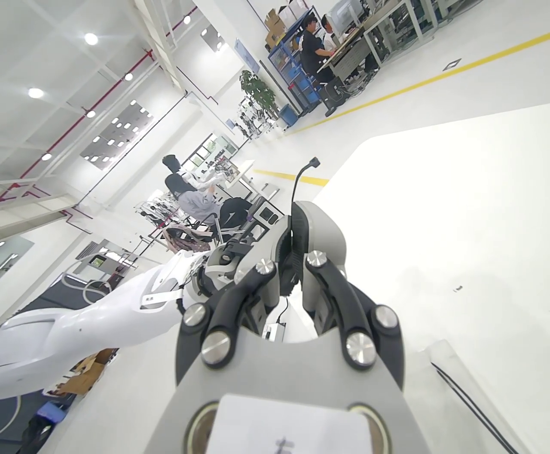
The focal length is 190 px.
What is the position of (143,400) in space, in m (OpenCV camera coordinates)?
(-1.371, 1.746, 1.769)

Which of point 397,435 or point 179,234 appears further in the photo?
point 179,234

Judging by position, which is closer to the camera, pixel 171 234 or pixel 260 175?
pixel 171 234

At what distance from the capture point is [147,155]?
5468 millimetres

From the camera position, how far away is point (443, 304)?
262mm

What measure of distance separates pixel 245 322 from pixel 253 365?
0.019m

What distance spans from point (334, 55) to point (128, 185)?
6.040 m

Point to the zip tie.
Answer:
(314, 162)

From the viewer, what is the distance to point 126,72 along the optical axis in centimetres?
510.2

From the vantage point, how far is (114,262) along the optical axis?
4785 millimetres

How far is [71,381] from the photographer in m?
2.899

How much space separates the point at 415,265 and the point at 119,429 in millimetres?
2968

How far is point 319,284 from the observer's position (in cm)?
8.2

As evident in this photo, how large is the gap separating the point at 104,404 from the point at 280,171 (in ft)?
12.748

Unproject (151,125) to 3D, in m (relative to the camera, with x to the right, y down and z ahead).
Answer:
(-4.020, -2.501, 5.503)

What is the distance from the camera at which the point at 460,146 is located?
0.404 meters

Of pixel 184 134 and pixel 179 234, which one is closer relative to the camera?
pixel 179 234

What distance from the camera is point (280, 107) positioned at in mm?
5196
